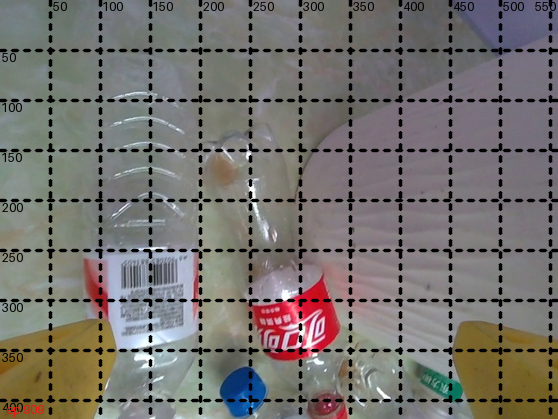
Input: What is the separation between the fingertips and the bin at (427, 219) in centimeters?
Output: That's about 11.7 cm.
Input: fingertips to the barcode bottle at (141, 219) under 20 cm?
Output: yes
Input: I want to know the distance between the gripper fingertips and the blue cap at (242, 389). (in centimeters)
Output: Close to 17.2 cm.
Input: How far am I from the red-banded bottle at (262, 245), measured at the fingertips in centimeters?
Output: roughly 18.7 cm
